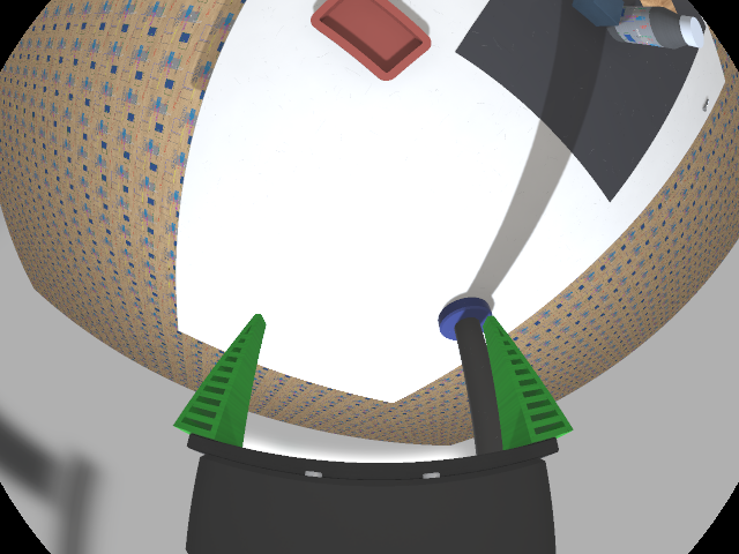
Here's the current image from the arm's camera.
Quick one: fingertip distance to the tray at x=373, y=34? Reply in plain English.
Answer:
The gap from the gripper tips to the tray is around 23.7 cm.
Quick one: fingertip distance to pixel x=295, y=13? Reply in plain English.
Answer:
The gap from the gripper tips to pixel x=295, y=13 is around 26.8 cm.
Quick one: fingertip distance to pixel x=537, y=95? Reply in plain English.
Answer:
The gap from the gripper tips to pixel x=537, y=95 is around 27.5 cm.
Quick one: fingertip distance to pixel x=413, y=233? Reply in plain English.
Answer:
The gap from the gripper tips to pixel x=413, y=233 is around 21.0 cm.
